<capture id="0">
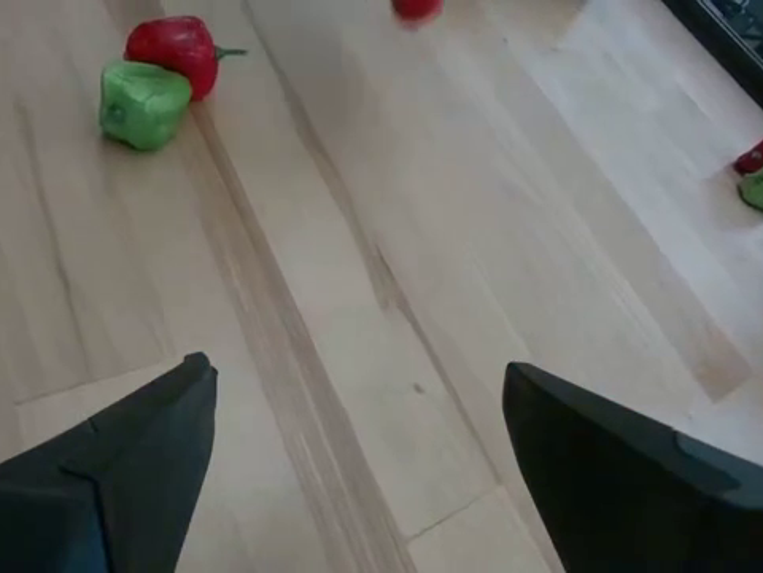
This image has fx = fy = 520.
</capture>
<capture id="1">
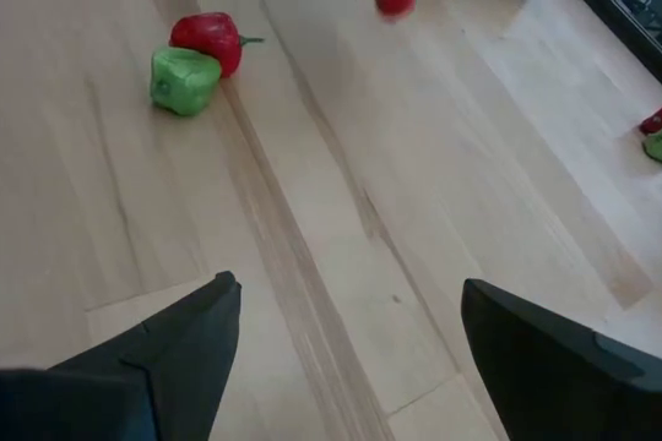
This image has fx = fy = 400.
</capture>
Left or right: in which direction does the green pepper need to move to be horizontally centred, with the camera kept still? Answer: right
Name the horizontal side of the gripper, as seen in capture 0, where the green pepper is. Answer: left
